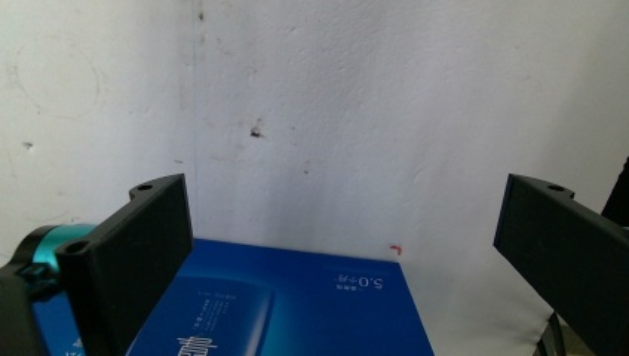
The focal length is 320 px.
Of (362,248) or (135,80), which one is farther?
(362,248)

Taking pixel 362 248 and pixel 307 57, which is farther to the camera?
pixel 362 248

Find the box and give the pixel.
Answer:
(297,307)

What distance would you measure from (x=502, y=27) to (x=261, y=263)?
0.215 metres

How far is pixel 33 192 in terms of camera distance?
0.229 m

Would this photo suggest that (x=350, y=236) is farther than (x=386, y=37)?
Yes

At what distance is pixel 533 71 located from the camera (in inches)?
7.94

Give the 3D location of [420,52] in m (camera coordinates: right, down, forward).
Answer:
(0.065, -0.077, 0.197)

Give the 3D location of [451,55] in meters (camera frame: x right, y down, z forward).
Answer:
(0.085, -0.076, 0.198)

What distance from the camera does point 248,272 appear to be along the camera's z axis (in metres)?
0.214

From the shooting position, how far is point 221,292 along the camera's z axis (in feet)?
0.629

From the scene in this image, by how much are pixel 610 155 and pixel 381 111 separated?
0.539ft

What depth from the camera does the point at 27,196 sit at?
0.231 meters

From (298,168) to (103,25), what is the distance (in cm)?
14.7

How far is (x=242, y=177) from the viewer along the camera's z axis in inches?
8.88

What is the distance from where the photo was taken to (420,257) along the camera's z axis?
250mm

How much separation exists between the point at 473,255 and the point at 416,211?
0.063 metres

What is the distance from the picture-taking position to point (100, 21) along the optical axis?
19.0 centimetres
